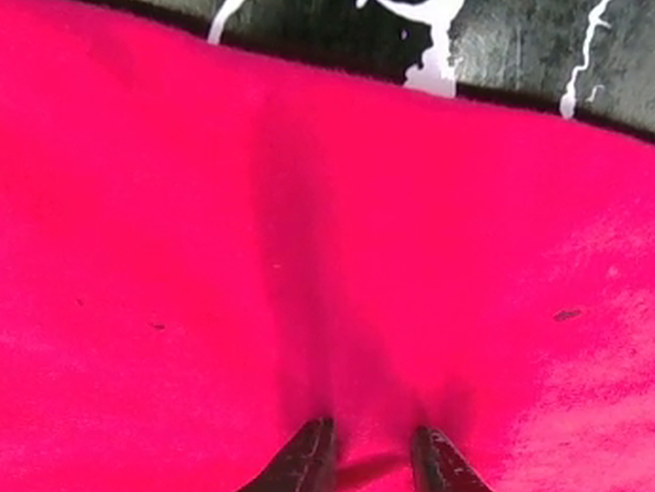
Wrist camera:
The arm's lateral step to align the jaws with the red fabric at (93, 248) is 4.7 cm to the left.
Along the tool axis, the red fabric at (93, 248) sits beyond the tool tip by 1.1 cm.
